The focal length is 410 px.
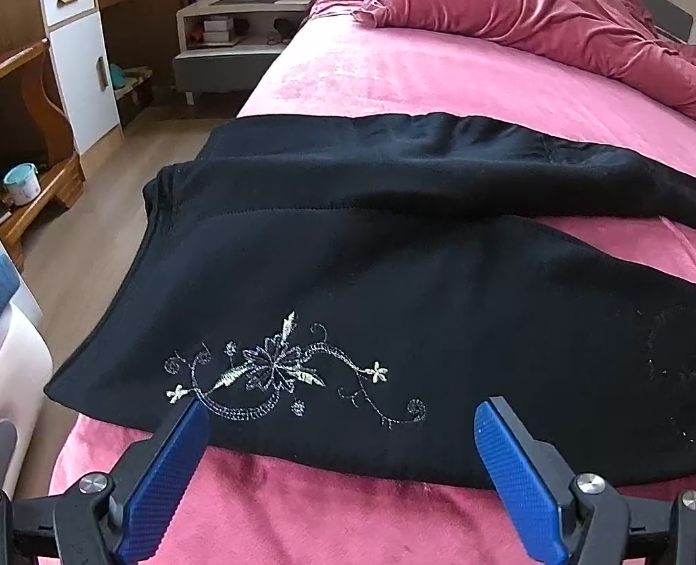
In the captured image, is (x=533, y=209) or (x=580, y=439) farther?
(x=533, y=209)

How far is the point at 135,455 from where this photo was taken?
0.261 ft

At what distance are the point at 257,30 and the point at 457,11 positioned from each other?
3.209ft

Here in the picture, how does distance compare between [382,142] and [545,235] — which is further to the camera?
[382,142]

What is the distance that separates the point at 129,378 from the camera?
0.215 meters

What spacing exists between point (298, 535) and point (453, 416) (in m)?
0.104

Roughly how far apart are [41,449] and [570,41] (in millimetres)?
1559

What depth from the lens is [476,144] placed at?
398 millimetres

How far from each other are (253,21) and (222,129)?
1.368 m

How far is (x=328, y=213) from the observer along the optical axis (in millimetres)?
292

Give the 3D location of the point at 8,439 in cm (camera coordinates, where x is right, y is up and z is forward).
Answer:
(-53.8, -24.8, 43.6)

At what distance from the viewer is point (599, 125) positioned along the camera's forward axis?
56.4cm

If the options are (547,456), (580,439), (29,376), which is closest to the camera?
(547,456)

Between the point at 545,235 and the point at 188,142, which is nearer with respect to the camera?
the point at 545,235

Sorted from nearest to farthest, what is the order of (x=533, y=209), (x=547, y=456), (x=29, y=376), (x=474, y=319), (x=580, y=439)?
(x=547, y=456) < (x=580, y=439) < (x=474, y=319) < (x=533, y=209) < (x=29, y=376)

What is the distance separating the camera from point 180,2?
1.431 m

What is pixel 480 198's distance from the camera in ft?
1.011

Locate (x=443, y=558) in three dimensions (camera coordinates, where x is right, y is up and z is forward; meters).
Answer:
(0.049, -0.138, 0.164)

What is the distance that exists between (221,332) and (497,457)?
18.3cm

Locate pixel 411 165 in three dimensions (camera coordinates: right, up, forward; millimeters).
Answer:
(51, 93, 310)

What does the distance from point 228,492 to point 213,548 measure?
0.106 feet

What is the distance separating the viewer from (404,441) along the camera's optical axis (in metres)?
0.200

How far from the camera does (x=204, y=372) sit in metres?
0.219
